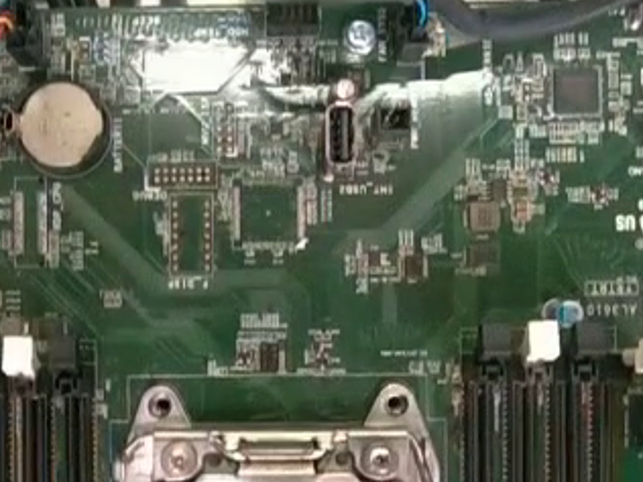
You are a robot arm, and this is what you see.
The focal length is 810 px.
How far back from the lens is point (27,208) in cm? 19.0
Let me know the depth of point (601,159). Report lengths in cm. 20.2
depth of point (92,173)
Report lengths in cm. 19.3
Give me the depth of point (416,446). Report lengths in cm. 18.5
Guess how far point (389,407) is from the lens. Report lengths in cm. 18.9
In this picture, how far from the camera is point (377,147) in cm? 19.8
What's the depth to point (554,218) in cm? 19.9
